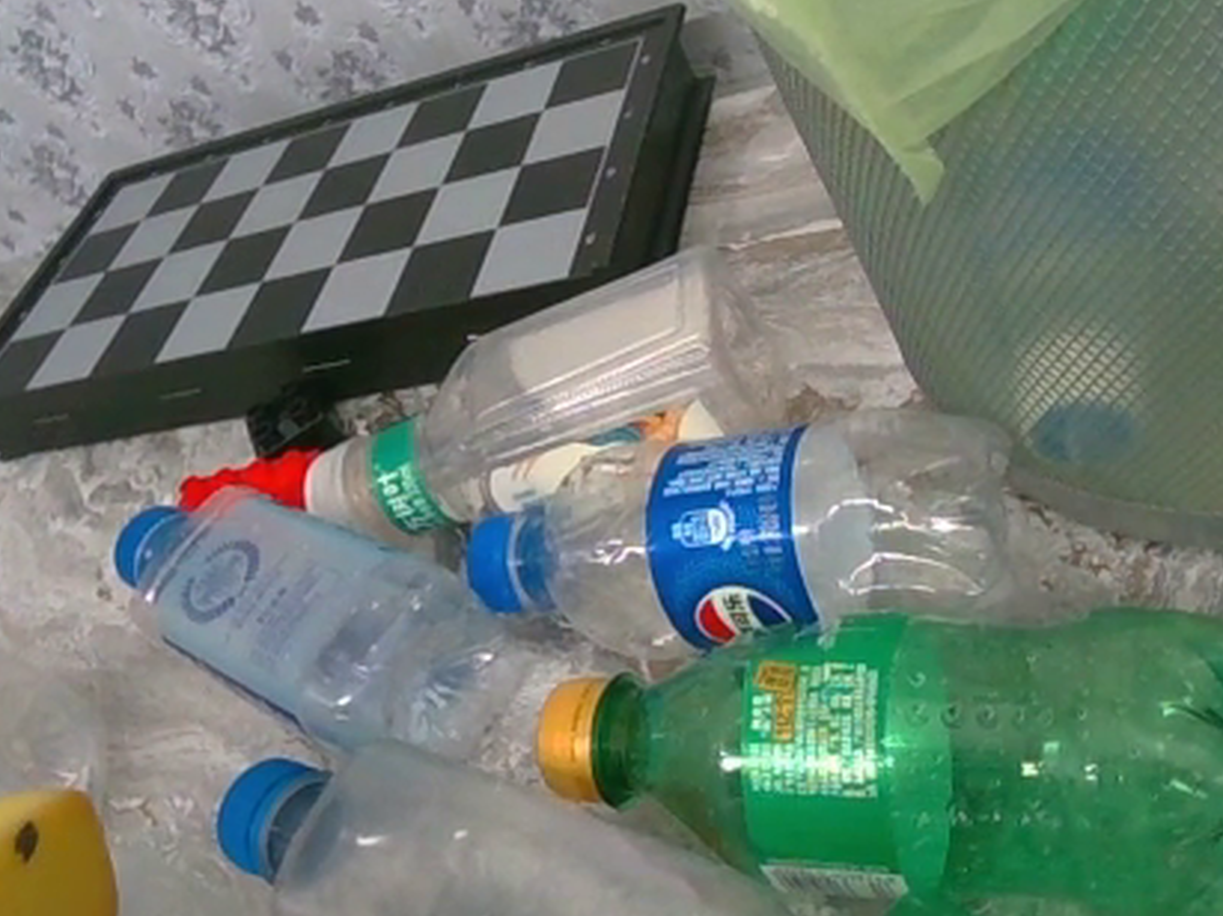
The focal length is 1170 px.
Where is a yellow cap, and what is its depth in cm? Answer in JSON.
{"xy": [566, 724], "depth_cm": 28.2}
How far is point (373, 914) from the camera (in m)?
0.26
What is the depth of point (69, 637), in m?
0.45
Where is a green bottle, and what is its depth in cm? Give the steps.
Pixel: (873, 756)
Edge pixels: (900, 617), (900, 893)
Size in the image = 893 - 617 = 276 px
Actual size ~ 5.5 cm
Distance from the camera = focal length * actual size / size in the image = 1170 * 5.5 / 276 = 23.3 cm
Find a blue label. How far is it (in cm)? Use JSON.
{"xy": [718, 524], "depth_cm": 29.2}
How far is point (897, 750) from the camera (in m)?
0.23
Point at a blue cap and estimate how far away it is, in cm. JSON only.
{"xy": [263, 807], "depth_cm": 30.3}
